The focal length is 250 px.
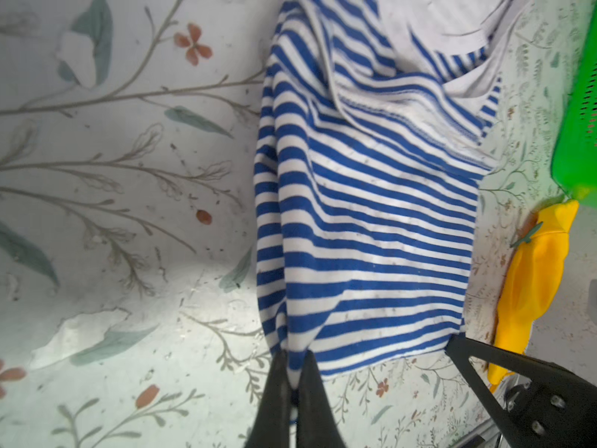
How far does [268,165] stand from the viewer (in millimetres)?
117

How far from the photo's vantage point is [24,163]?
0.278 feet

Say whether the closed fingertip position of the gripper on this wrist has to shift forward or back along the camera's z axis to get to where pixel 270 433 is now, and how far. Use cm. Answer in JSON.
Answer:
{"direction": "back", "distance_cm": 3.6}

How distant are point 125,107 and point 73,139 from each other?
21 mm

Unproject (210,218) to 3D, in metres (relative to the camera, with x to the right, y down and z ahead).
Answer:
(-0.041, -0.003, 0.118)

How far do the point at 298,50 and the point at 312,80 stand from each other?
0.013 meters

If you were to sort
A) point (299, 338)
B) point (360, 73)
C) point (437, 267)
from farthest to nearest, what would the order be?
point (437, 267) > point (360, 73) > point (299, 338)

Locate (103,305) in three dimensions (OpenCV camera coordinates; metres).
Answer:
(-0.080, 0.031, 0.103)

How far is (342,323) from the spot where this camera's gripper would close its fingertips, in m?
0.048

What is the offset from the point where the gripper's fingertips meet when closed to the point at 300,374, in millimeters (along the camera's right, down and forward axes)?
(0, -5, -16)

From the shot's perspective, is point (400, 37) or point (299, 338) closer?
point (299, 338)

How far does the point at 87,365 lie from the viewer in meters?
0.104

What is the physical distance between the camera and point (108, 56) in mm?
91

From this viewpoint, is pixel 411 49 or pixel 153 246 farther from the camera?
pixel 411 49

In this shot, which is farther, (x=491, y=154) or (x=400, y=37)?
(x=491, y=154)

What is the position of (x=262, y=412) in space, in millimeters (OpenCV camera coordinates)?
(-9, 46, 66)

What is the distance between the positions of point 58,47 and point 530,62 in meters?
0.382

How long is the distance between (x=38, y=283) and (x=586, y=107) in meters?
0.572

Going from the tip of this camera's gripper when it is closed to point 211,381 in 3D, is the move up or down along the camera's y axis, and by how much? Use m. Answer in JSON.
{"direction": "down", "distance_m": 0.028}

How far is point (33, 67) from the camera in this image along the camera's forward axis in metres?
0.082

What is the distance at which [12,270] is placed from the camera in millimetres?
88

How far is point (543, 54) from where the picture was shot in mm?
271

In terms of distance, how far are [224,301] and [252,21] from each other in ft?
0.410

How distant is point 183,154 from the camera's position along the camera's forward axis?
0.355 ft

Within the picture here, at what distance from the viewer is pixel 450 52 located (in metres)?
0.181

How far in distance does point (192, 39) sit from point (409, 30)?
129 millimetres

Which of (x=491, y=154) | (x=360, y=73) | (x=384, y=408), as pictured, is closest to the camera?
(x=360, y=73)
